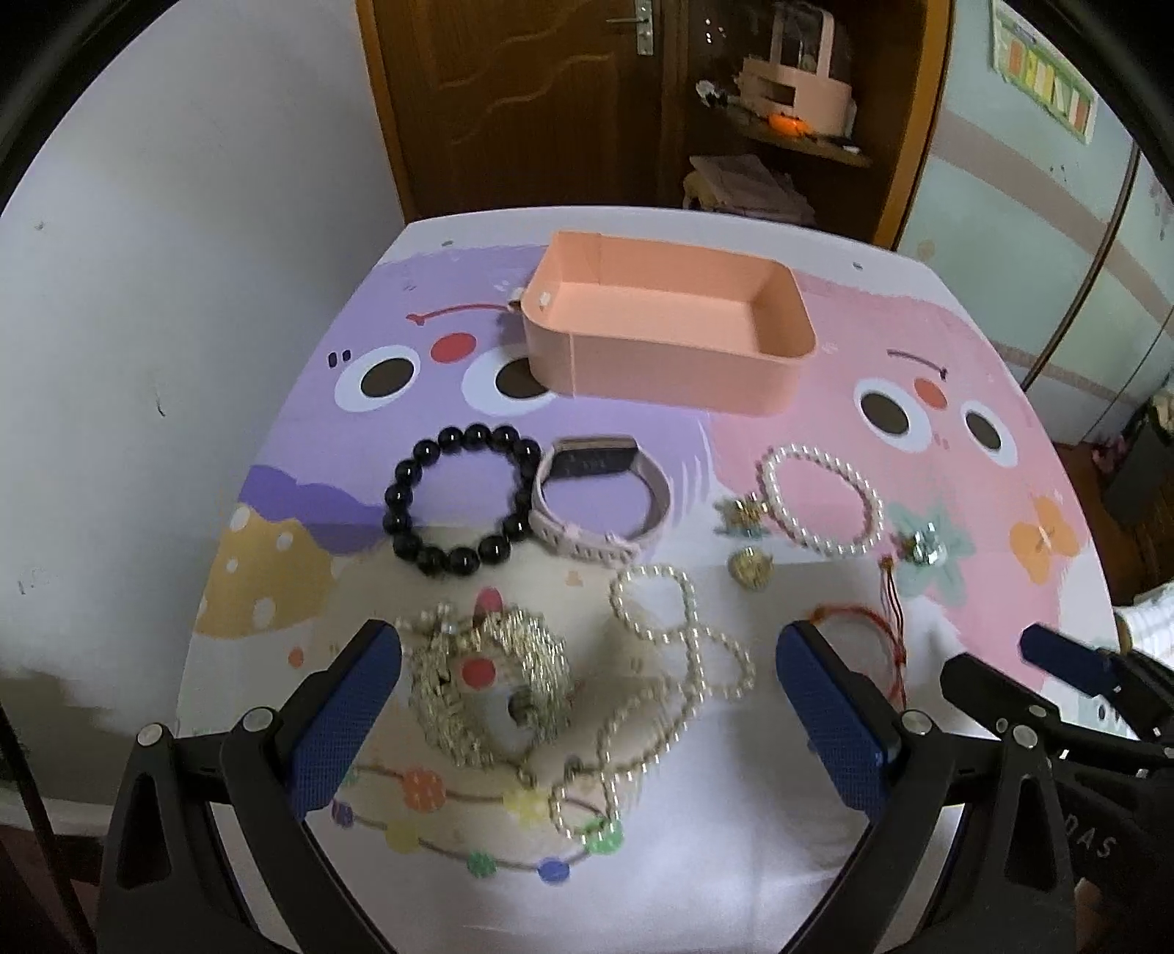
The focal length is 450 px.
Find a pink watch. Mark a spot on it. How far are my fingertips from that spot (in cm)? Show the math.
Where the fingertips would meet: pixel (583, 616), depth ≈ 13.1 cm
Pink watch: pixel (588, 541), depth ≈ 19.8 cm
Forward = object depth − fingertip depth = 19.8 − 13.1 = 6.7 cm
Right of the fingertips ≈ 0.2 cm
Down from the fingertips ≈ -1.6 cm
Straight-line distance = √(forward² + right² + down²) = √(6.7² + 0.2² + (-1.6)²) = 6.9 cm
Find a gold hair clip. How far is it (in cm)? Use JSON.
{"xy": [456, 705], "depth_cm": 17.4}
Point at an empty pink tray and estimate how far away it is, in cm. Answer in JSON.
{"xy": [661, 371], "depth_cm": 23.9}
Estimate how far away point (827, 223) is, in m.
0.830
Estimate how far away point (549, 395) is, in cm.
26.8
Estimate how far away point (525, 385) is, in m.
0.274
